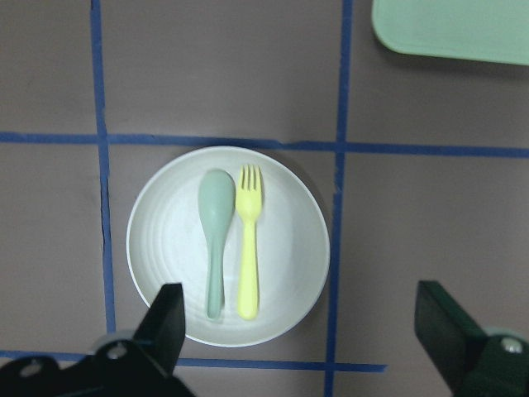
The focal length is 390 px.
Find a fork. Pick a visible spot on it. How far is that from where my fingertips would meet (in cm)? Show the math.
Where the fingertips would meet: at (299, 291), depth ≈ 15.9 cm
Fork: at (249, 198), depth ≈ 37.7 cm
Forward = object depth - fingertip depth = 37.7 - 15.9 = 21.8 cm
Right of the fingertips ≈ -3.3 cm
Down from the fingertips ≈ -3.8 cm
Straight-line distance = √(forward² + right² + down²) = √(21.8² + (-3.3)² + (-3.8)²) = 22.4 cm
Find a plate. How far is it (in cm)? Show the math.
Position in the image: (166, 241)
Edges: (148, 181), (310, 309)
Size in pixels = √((310 - 148)² + (309 - 181)²) = 206 px
Actual size ≈ 20.9 cm
Depth = focal length · actual size / size in pixels = 390 · 20.9 / 206 = 39.6 cm
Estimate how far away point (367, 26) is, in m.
0.361
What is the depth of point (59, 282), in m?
0.406
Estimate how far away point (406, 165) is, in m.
0.385
